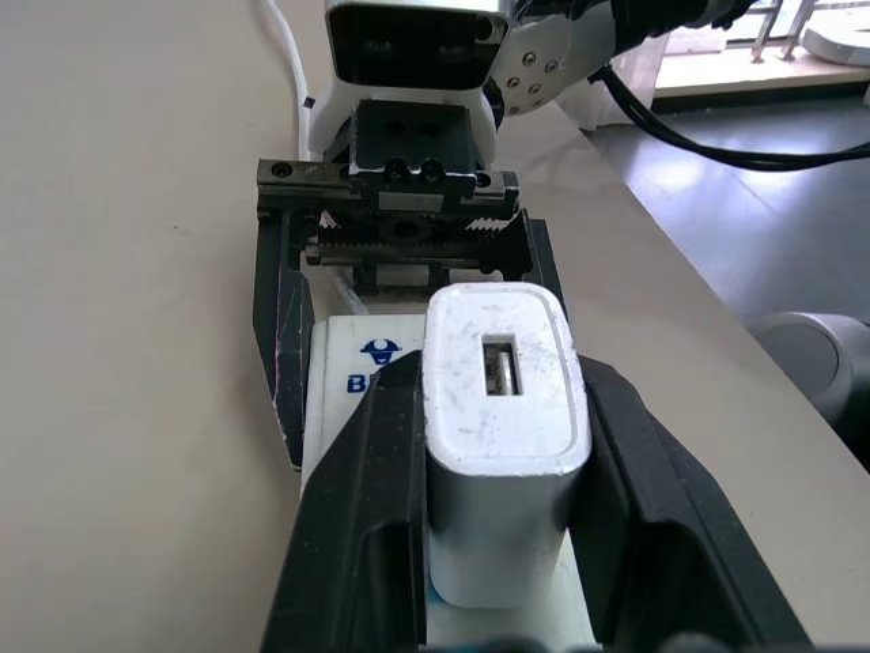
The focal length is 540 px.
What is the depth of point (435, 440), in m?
0.073
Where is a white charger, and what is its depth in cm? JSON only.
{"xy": [502, 442], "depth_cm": 7.2}
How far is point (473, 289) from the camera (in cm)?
9.4
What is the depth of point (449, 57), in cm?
13.3
